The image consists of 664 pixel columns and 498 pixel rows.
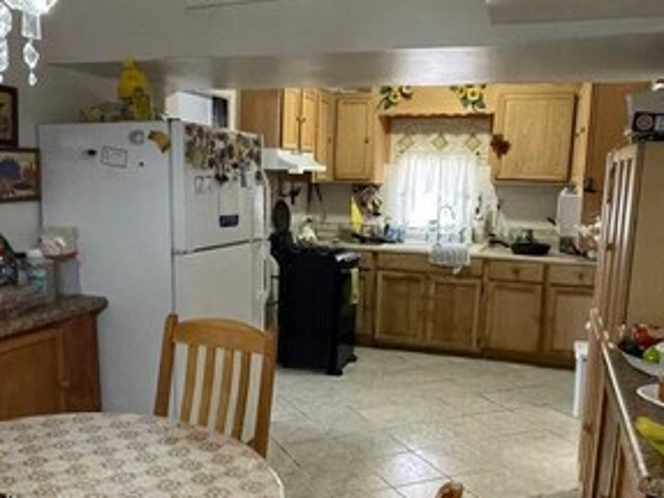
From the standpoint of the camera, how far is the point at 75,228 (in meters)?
3.00

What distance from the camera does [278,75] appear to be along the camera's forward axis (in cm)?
332

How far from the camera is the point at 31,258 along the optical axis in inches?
112

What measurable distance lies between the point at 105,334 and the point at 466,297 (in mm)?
2943

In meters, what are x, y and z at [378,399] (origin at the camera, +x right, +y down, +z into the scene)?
(0.30, 1.02, 4.02)

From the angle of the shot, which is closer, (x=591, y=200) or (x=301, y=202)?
(x=591, y=200)

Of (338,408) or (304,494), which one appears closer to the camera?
(304,494)

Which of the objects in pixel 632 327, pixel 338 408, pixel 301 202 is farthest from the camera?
pixel 301 202

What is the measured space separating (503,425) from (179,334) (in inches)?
95.6

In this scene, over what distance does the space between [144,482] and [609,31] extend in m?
2.19

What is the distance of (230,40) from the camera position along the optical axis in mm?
2794

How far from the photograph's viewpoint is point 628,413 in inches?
58.4

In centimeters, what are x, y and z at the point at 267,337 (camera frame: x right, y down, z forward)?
(-20, 27, 181)

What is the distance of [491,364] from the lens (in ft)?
15.8

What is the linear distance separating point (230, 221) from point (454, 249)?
221 cm

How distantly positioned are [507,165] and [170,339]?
382 cm

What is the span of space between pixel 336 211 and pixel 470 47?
3410 millimetres

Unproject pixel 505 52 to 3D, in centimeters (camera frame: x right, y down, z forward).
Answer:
(73, -82, 261)

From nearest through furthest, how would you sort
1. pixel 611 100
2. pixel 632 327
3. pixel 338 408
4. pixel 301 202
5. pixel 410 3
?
pixel 632 327 → pixel 410 3 → pixel 338 408 → pixel 611 100 → pixel 301 202

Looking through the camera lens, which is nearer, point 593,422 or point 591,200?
point 593,422

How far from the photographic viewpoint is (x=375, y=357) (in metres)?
4.99

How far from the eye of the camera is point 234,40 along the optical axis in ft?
9.14

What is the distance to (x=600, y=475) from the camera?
199 cm
